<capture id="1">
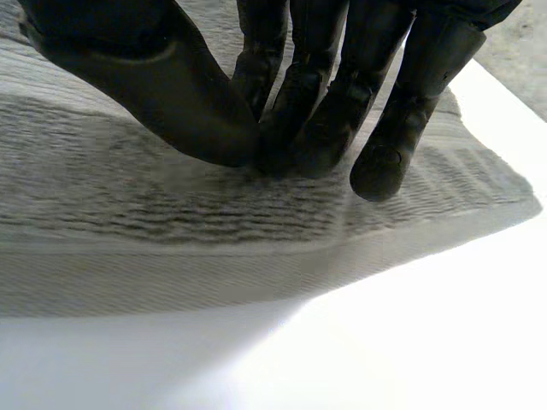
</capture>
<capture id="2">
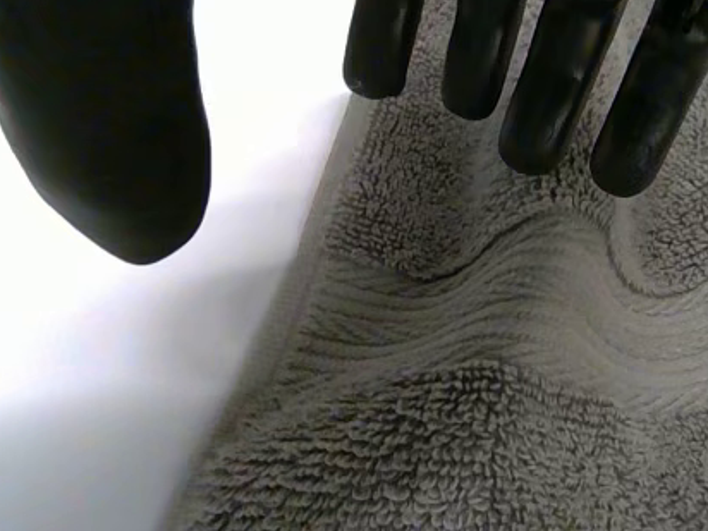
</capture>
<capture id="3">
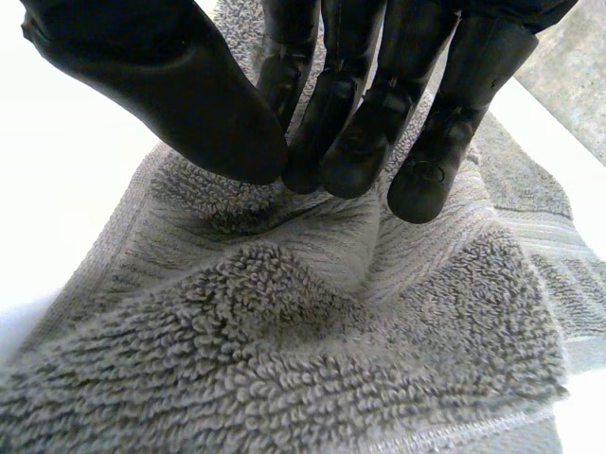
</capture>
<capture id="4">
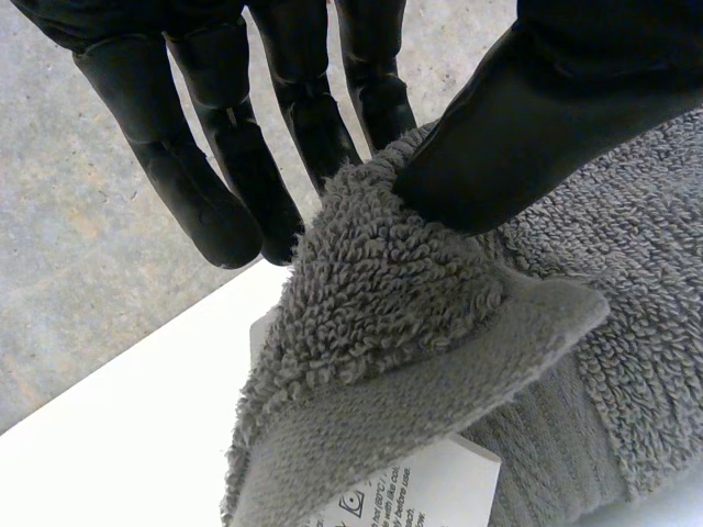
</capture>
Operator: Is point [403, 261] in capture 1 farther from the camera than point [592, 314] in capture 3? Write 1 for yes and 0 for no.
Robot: 0
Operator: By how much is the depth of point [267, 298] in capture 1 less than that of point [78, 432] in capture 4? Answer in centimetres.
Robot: 30.5 cm
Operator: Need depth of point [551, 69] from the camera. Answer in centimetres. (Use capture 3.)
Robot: 61.1 cm
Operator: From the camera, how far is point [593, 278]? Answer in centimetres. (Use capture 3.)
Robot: 23.7 cm
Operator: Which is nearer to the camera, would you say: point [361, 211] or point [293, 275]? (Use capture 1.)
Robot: point [293, 275]
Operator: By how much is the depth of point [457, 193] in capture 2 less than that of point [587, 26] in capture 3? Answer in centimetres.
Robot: 39.2 cm
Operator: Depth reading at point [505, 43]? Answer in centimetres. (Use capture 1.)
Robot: 56.2 cm
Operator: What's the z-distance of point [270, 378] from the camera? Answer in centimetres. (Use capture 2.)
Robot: 15.0 cm
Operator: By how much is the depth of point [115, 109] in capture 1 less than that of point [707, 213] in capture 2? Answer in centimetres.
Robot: 6.2 cm
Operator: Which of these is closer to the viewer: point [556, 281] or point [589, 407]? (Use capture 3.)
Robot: point [589, 407]
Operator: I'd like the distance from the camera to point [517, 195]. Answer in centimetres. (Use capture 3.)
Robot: 26.3 cm
